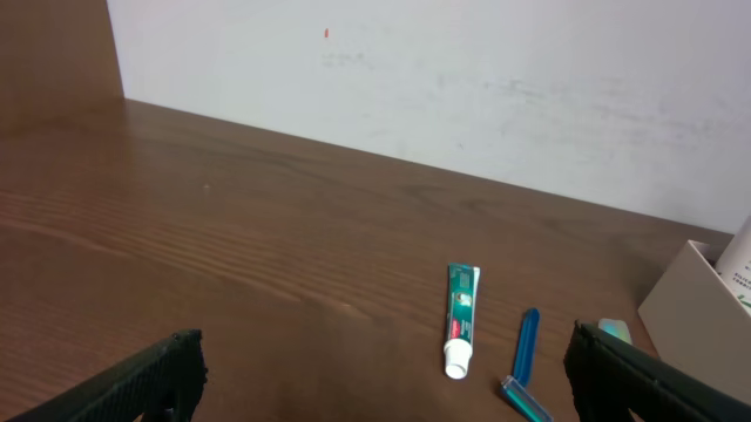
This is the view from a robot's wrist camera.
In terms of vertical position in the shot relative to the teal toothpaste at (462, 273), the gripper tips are further down.
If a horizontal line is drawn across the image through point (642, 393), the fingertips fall above it.
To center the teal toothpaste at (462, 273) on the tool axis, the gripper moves 0.082 metres to the right and 0.145 metres down.
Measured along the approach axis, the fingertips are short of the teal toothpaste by 0.237 metres.
